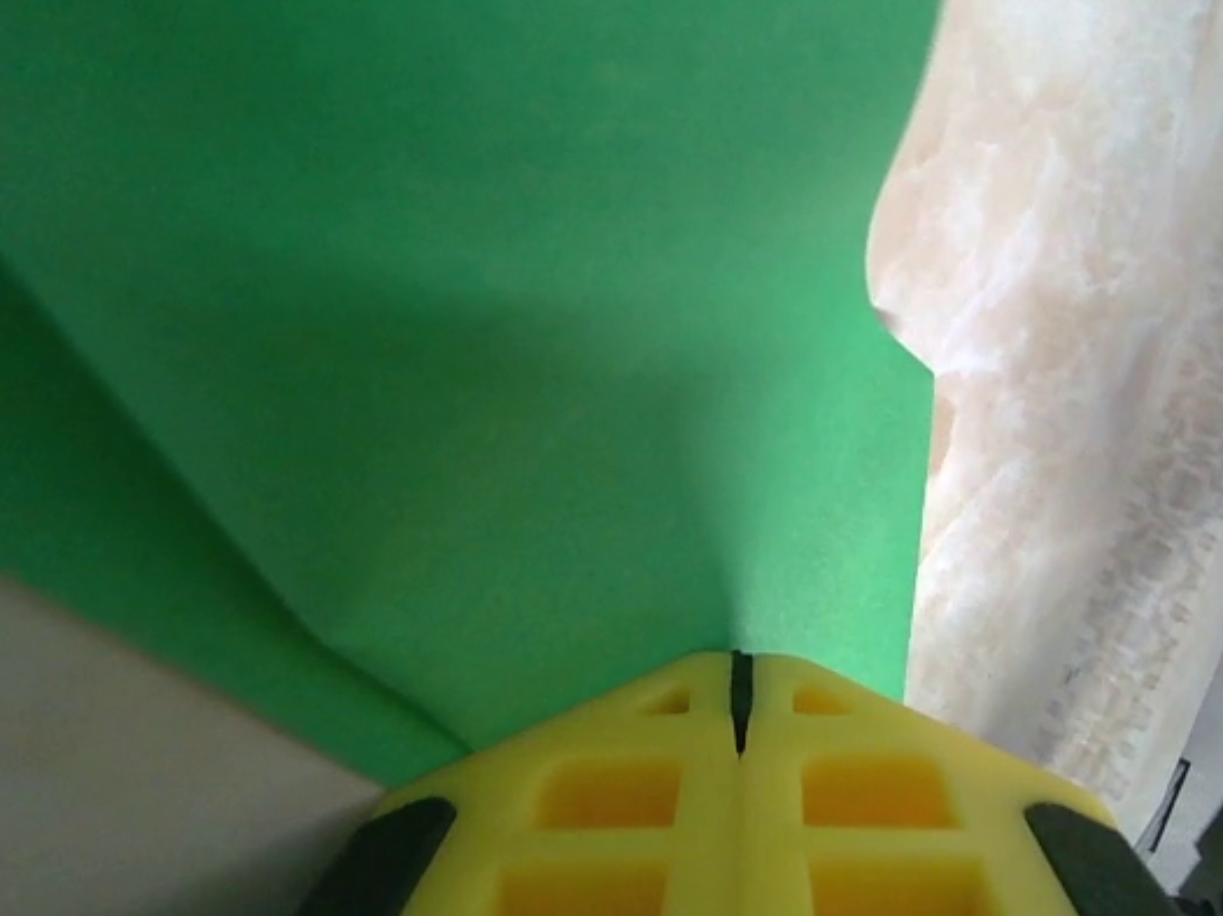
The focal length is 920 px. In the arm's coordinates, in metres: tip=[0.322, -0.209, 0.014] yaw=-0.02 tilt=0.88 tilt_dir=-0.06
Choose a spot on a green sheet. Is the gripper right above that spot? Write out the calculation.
Green sheet: at (469, 199)
Where the gripper would land: (716, 689)
Gap right in the image: about -0.022 m
Gap up in the image: about 0.058 m
Image right, in the arm's axes = (cos(yaw), sin(yaw)) = (cos(-0.02), sin(-0.02)) = (1.000, -0.020)
Image up, in the arm's axes = (-sin(yaw), cos(yaw)) = (0.020, 1.000)
Move = gap right * image right + gap up * image up = -0.022 * (1.000, -0.020) + 0.058 * (0.020, 1.000) = (-0.021, 0.058) m
Goal = tip + move = (0.322, -0.209) + (-0.021, 0.058) = (0.301, -0.151) m
Distance to move = sqrt((-0.021)^2 + 0.058^2) = 0.062 m
Lined up (within 0.02 m)? 0.062 >= 0.02, so no
